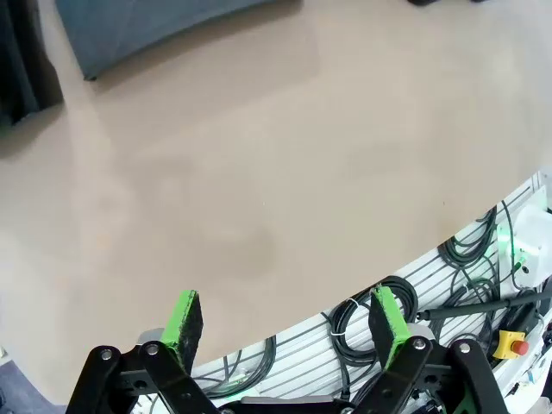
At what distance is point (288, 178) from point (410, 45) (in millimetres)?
216

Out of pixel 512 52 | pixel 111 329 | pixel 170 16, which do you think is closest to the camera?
pixel 170 16

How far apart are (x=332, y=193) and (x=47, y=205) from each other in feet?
0.967

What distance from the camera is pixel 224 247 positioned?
301 mm

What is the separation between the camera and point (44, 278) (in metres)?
0.265

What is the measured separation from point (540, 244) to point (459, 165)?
38.8cm

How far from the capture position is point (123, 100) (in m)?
0.255

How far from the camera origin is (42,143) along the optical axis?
24.2 cm

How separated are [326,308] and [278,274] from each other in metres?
0.074

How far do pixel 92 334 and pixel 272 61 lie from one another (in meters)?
0.347

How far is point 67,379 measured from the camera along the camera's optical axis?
28.8 cm

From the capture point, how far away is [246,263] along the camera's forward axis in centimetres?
30.9

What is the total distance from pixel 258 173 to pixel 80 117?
0.184 m

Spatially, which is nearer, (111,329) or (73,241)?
(73,241)

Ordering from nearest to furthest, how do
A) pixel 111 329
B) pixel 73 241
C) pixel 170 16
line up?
pixel 170 16
pixel 73 241
pixel 111 329

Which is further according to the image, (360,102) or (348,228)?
(348,228)

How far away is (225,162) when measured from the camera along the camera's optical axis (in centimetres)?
28.7

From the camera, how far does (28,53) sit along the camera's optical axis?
18.6 cm

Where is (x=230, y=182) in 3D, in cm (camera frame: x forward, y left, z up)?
(29.1, 4.2, 2.6)

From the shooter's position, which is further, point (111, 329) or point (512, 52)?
point (512, 52)

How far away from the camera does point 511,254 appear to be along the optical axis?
54.7 cm

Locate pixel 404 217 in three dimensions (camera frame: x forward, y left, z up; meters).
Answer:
(0.339, -0.148, -0.008)

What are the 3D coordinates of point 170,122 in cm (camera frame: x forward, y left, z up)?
(26.9, 9.7, 8.1)
